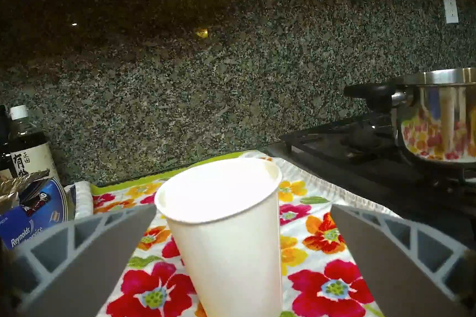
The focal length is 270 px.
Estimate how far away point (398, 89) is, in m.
0.267
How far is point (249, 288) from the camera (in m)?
0.158
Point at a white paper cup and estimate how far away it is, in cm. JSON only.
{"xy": [226, 246], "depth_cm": 14.4}
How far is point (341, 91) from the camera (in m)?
0.708
